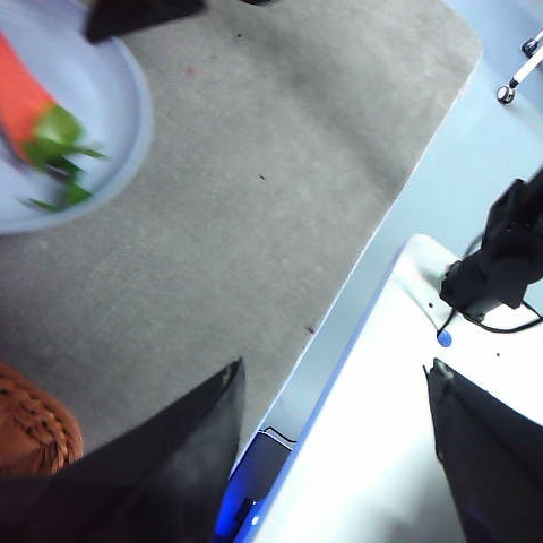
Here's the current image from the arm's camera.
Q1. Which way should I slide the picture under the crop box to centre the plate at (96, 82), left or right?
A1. Right.

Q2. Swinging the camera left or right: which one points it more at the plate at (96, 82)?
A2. Left.

